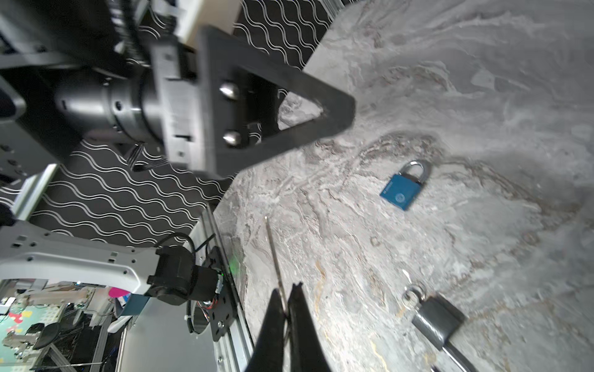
### The blue padlock @ x=403, y=188 would fall on which page of a book spread, right or left, if the image is printed mirrored?
left

### Which side of the grey padlock @ x=436, y=322 would you tap to send it away from the middle of the picture, right or left?
left

